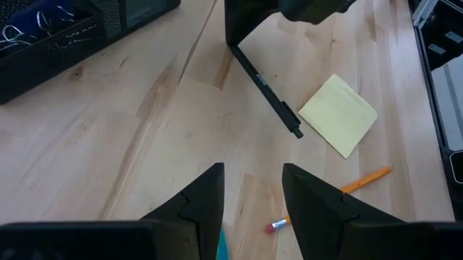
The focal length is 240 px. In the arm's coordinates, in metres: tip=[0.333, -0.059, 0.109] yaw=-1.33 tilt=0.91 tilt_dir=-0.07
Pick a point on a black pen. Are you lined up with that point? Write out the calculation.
Black pen: at (268, 86)
Where the gripper would land if lowered vertically: (201, 211)
Error right in the picture ≈ 0.066 m
Error up in the picture ≈ 0.141 m
Picture right, in the arm's axes = (cos(yaw), sin(yaw)) = (cos(-1.33), sin(-1.33)) = (0.238, -0.971)
Picture up, in the arm's axes = (-sin(yaw), cos(yaw)) = (0.971, 0.238)
Move = error right × picture right + error up × picture up = 0.066 × (0.238, -0.971) + 0.141 × (0.971, 0.238) = (0.153, -0.031) m
Target = tip + move = (0.333, -0.059) + (0.153, -0.031) = (0.486, -0.090) m
Length of the move = √(0.153² + (-0.031)²) = 0.156 m
Lined up (within 0.02 m)? 0.156 ≥ 0.02, so no
